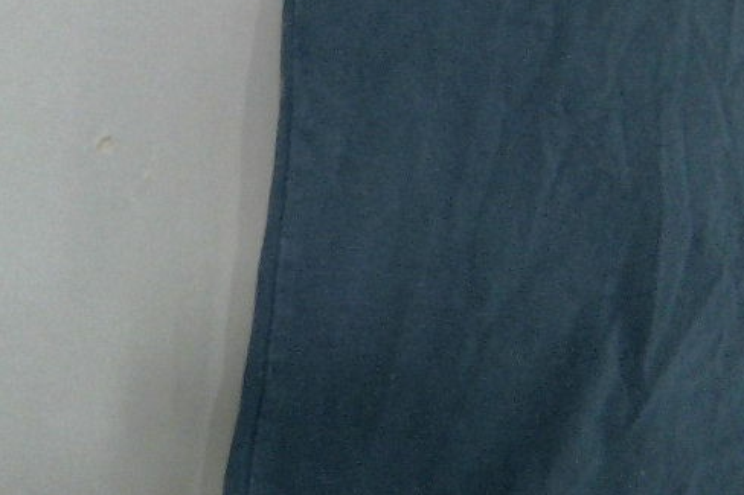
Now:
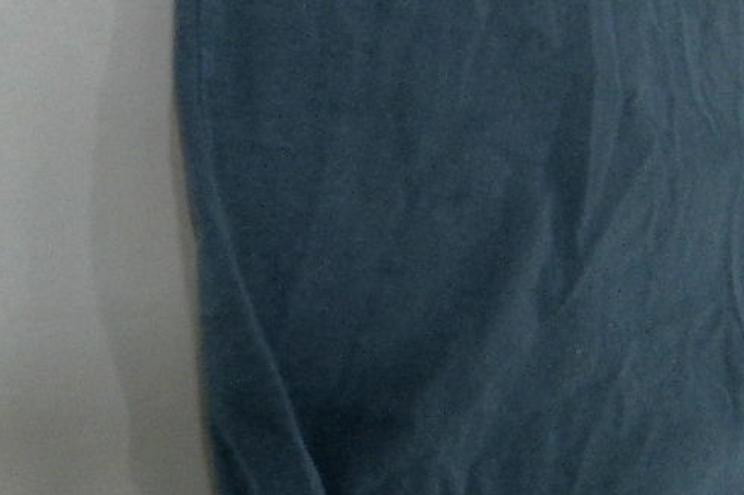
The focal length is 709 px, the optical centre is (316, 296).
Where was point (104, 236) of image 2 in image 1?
[168, 410]
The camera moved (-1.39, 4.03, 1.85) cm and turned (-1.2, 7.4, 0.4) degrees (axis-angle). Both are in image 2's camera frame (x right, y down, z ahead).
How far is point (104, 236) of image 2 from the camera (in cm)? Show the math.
Match in image 1: (168, 410)
Lens distortion: small
Without the rotation = (168, 410) rotated by (1.2, -7.4, -0.4) degrees = (71, 400)
Shift in y = 400 - 236 = 164 px
Pixels from centre = 400 - 296 = 104 px
Depth = (focal length * move down - pixels from centre * move ahead) / shift = (709 * 4.03 - 104 * 1.85) / 164 = (2857.27 - 192.4) / 164 = 2664.87 / 164 = 16.2 cm
